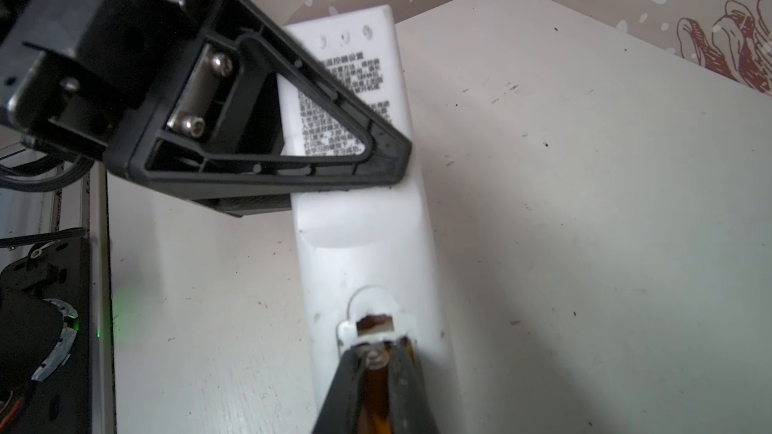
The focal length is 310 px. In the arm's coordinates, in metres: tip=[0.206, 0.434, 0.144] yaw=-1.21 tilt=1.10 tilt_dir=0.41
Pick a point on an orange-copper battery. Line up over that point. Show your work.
Orange-copper battery: at (373, 422)
Going straight down, the gripper lands at: (372, 365)
Gap right in the image ~ 0.000 m
Gap up in the image ~ -0.013 m
Image right, in the arm's axes = (cos(yaw), sin(yaw)) = (cos(-1.21), sin(-1.21)) = (0.353, -0.936)
Image up, in the arm's axes = (-sin(yaw), cos(yaw)) = (0.936, 0.353)
Move = gap right * image right + gap up * image up = 0.000 * (0.353, -0.936) + (-0.013) * (0.936, 0.353) = (-0.012, -0.005) m
New position = tip + move = (0.206, 0.434) + (-0.012, -0.005) = (0.194, 0.429) m
Length of the move = sqrt((-0.012)**2 + (-0.005)**2) = 0.013 m
Lined up already (within 0.02 m)? 0.013 < 0.02, so yes
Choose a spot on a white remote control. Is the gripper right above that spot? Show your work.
White remote control: at (361, 225)
Going straight down, the gripper lands at: (372, 365)
Gap right in the image ~ -0.002 m
Gap up in the image ~ 0.037 m
Image right, in the arm's axes = (cos(yaw), sin(yaw)) = (cos(-1.21), sin(-1.21)) = (0.353, -0.936)
Image up, in the arm's axes = (-sin(yaw), cos(yaw)) = (0.936, 0.353)
Move = gap right * image right + gap up * image up = -0.002 * (0.353, -0.936) + 0.037 * (0.936, 0.353) = (0.034, 0.015) m
New position = tip + move = (0.206, 0.434) + (0.034, 0.015) = (0.240, 0.449) m
Length of the move = sqrt(0.034**2 + 0.015**2) = 0.037 m
Lined up (within 0.02 m)? 0.037 >= 0.02, so no
